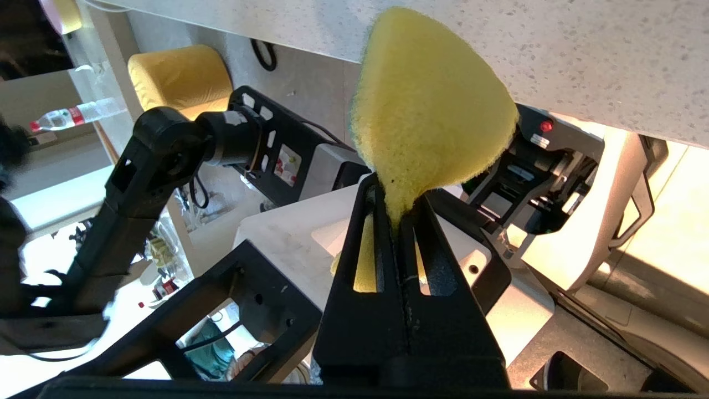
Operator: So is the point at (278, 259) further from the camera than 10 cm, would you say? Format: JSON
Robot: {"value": true}
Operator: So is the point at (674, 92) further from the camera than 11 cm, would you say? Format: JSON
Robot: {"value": true}
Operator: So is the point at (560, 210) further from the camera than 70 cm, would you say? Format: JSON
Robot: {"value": true}
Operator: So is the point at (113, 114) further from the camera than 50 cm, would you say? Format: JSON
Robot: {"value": true}
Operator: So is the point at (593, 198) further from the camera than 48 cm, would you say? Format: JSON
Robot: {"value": true}
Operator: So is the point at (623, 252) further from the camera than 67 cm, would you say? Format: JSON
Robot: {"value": true}
